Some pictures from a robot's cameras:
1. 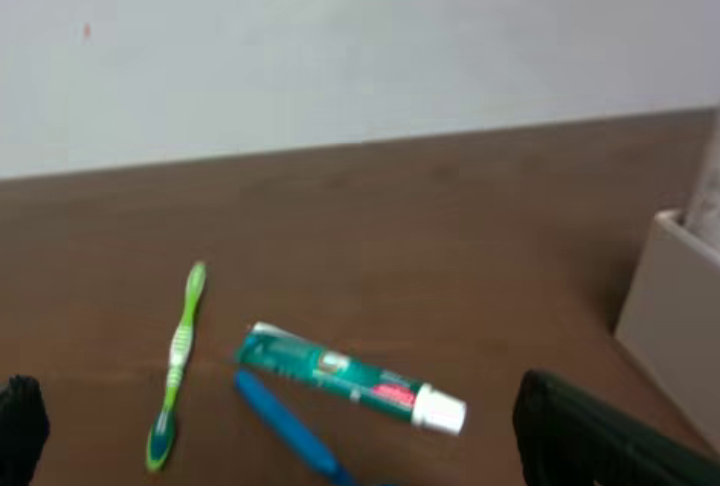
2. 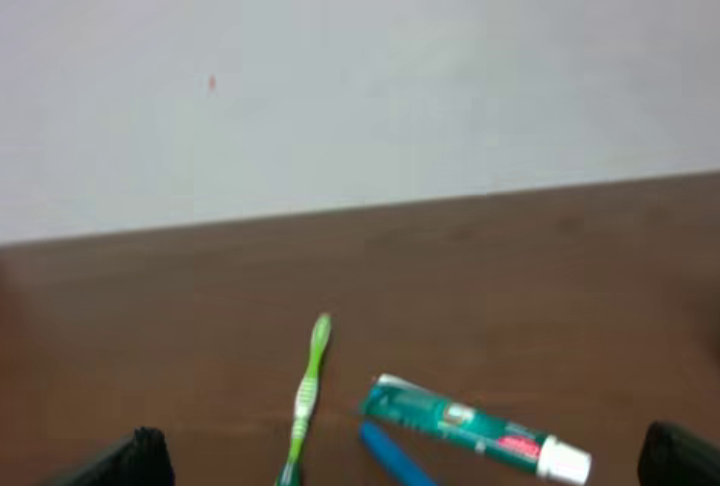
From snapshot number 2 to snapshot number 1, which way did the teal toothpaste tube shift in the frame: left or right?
left

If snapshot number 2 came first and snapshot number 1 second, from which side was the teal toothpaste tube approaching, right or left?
right

